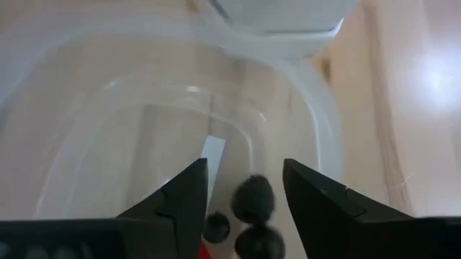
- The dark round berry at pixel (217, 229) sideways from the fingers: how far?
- Left: 1.7 centimetres.
